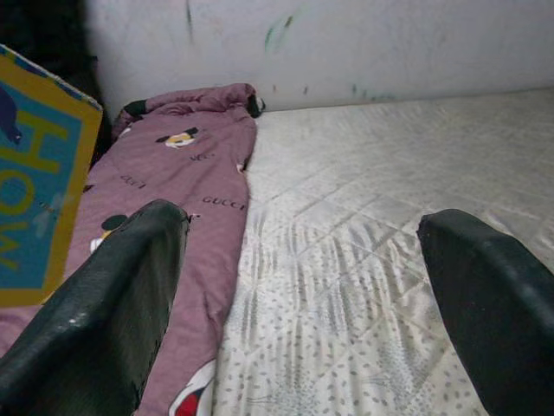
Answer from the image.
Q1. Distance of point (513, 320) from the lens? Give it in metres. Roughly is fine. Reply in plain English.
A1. Relative to the camera, point (513, 320) sits at a depth of 0.06 metres.

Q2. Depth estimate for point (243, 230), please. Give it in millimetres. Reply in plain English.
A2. The range from the camera to point (243, 230) is 731 millimetres.

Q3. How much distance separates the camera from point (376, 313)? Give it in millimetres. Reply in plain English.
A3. Looking through the camera, point (376, 313) is about 532 millimetres away.

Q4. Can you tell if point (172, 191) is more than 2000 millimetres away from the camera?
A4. No.

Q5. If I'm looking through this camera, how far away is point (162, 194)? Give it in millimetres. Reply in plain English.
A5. The range from the camera to point (162, 194) is 848 millimetres.

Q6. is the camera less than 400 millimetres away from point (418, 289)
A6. No.

